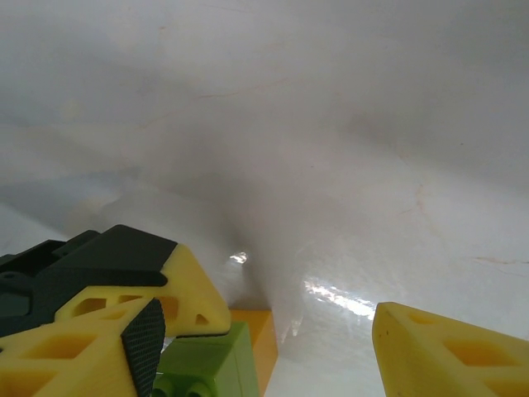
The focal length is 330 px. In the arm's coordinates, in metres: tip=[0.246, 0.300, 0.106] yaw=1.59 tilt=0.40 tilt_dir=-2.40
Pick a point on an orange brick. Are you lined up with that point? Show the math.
Orange brick: at (259, 331)
Going straight down, the gripper lands at: (311, 232)
Gap right in the picture ≈ -0.025 m
Gap up in the picture ≈ -0.055 m
Picture right, in the arm's axes = (cos(yaw), sin(yaw)) = (cos(1.59), sin(1.59)) = (-0.019, 1.000)
Picture up, in the arm's axes = (-sin(yaw), cos(yaw)) = (-1.000, -0.019)
Move = gap right · picture right + gap up · picture up = -0.025 · (-0.019, 1.000) + (-0.055) · (-1.000, -0.019) = (0.055, -0.024) m
Target = tip + move = (0.246, 0.300) + (0.055, -0.024) = (0.301, 0.276) m
Length of the move = √(0.055² + (-0.024)²) = 0.060 m
Lined up (within 0.02 m)? 0.060 ≥ 0.02, so no
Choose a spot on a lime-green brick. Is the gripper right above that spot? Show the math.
Lime-green brick: at (207, 364)
Going straight down, the gripper lands at: (311, 232)
Gap right in the picture ≈ -0.030 m
Gap up in the picture ≈ -0.036 m
Picture right, in the arm's axes = (cos(yaw), sin(yaw)) = (cos(1.59), sin(1.59)) = (-0.019, 1.000)
Picture up, in the arm's axes = (-sin(yaw), cos(yaw)) = (-1.000, -0.019)
Move = gap right · picture right + gap up · picture up = -0.030 · (-0.019, 1.000) + (-0.036) · (-1.000, -0.019) = (0.037, -0.029) m
Target = tip + move = (0.246, 0.300) + (0.037, -0.029) = (0.283, 0.271) m
Length of the move = √(0.037² + (-0.029)²) = 0.047 m
Lined up (within 0.02 m)? 0.047 ≥ 0.02, so no
